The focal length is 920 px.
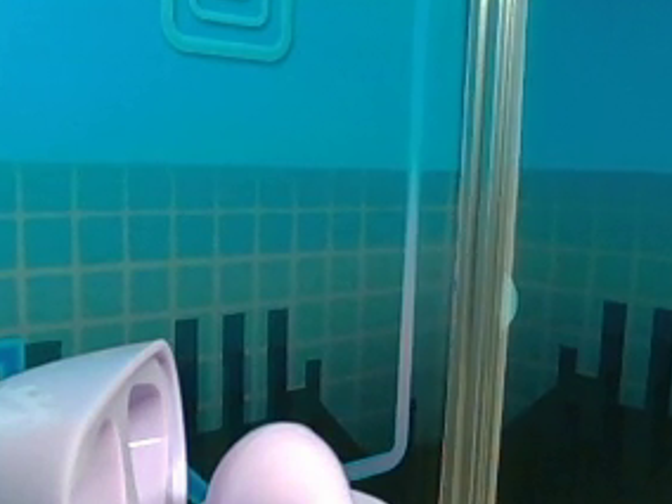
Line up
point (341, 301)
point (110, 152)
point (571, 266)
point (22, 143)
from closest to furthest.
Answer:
point (22, 143) → point (110, 152) → point (341, 301) → point (571, 266)

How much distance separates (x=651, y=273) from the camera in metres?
0.752

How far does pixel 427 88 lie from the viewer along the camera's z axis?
80.2 cm

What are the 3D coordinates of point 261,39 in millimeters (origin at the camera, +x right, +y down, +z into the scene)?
(-54, -151, 671)

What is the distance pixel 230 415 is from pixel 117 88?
24.9cm

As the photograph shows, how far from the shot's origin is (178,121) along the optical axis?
62.5 cm

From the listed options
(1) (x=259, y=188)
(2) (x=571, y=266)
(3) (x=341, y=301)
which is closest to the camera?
(1) (x=259, y=188)

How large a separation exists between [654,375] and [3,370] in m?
0.504

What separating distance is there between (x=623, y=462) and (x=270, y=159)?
1.270ft

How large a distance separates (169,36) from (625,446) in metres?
0.489

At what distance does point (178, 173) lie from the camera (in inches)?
24.74

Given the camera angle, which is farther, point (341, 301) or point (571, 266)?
point (571, 266)

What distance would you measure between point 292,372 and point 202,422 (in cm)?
9.1

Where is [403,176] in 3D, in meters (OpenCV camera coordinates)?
(0.055, -0.062, 0.790)

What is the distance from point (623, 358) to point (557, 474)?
12.6cm

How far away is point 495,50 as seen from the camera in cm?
81.8

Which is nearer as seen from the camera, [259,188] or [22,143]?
[22,143]

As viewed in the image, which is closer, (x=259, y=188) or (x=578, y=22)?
(x=259, y=188)

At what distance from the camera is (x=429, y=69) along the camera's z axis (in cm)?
80.0

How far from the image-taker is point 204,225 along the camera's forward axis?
25.44 inches

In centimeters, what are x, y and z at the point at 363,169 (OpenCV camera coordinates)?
(2.1, -6.6, 75.5)

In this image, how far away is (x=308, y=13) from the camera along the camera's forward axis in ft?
2.296

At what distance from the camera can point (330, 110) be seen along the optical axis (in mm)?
724
